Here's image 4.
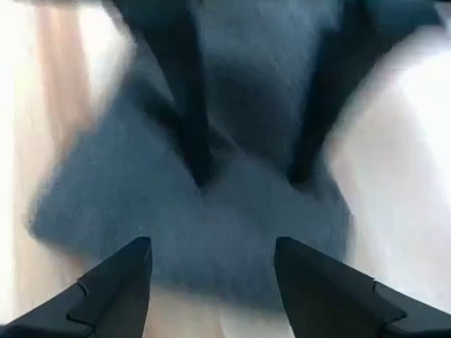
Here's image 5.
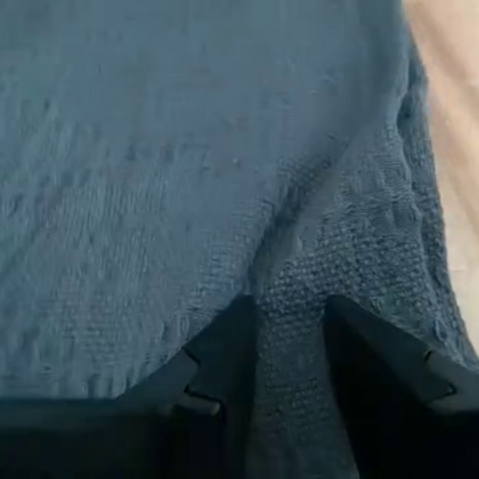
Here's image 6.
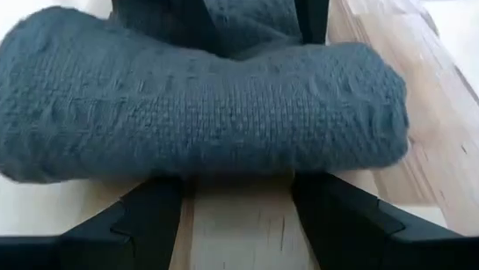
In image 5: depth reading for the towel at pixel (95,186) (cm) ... 12.4
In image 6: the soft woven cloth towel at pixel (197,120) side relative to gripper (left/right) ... left
